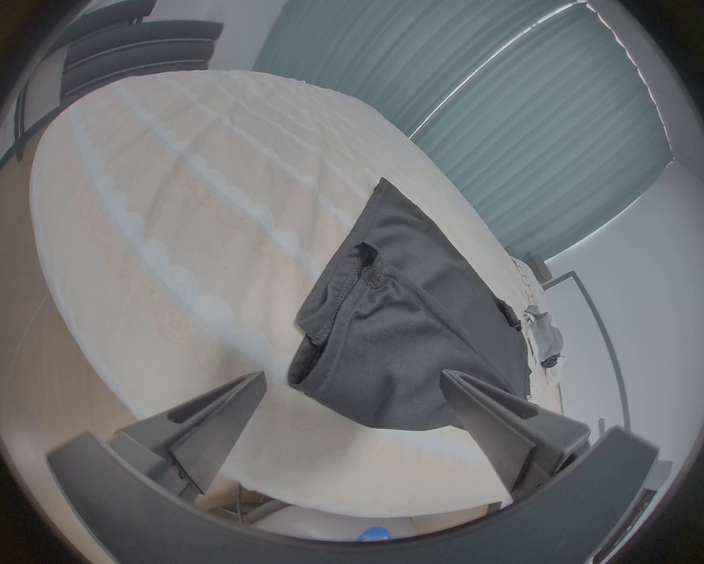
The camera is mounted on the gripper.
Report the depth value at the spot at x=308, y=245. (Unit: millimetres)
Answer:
156 millimetres
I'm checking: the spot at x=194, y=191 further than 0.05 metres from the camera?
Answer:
Yep
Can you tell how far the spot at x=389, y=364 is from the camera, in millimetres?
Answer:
148 millimetres
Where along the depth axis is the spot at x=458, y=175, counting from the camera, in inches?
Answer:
48.9 inches
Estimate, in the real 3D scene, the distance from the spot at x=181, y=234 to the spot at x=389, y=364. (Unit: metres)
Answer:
0.181 metres
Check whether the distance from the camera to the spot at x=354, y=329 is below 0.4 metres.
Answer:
Yep
